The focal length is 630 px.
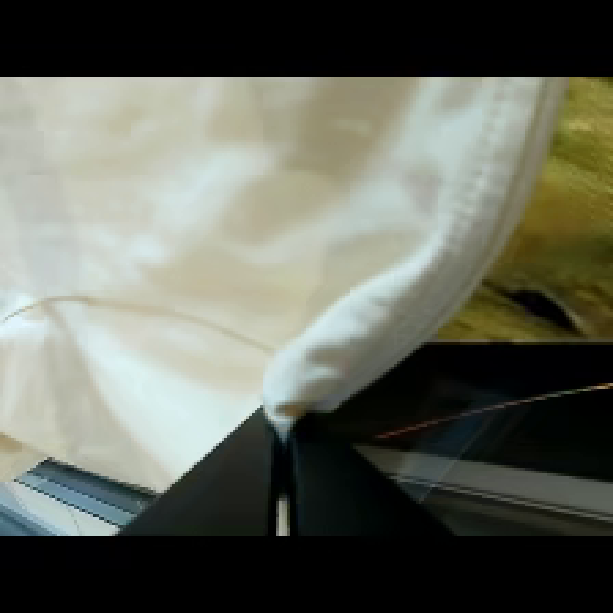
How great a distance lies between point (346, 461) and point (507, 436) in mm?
55

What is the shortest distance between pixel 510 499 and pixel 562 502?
0.013 m

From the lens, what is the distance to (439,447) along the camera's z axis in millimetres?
174

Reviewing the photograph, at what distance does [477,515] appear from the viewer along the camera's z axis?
17.5 cm

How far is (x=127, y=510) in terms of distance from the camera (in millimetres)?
368

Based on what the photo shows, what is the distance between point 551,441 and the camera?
150 mm

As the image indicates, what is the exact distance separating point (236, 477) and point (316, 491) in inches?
0.59

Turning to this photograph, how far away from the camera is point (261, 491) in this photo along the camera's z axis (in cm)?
11.5

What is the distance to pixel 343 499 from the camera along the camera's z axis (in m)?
0.109

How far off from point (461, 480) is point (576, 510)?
0.031 meters

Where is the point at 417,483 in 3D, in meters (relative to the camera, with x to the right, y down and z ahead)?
(0.044, 0.042, 0.185)

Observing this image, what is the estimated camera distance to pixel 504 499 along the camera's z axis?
0.547 feet

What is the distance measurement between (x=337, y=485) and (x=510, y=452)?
0.066m

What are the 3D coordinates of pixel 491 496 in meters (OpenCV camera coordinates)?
(0.061, 0.042, 0.170)

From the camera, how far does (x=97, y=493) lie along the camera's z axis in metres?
0.388

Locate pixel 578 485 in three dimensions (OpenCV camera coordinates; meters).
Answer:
(0.074, 0.035, 0.150)

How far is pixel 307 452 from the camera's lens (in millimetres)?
130
